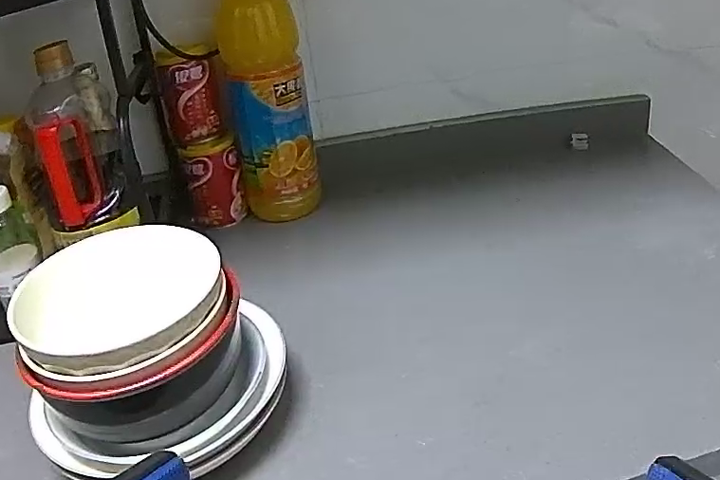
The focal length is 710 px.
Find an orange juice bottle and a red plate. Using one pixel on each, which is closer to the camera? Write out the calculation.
Orange juice bottle: at (254, 28), depth: about 63.9 cm
Red plate: at (118, 389), depth: about 39.5 cm
Comparison: 39.5 < 63.9
Answer: red plate
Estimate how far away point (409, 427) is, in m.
0.496
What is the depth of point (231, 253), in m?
0.713
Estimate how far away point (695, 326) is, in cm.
55.4
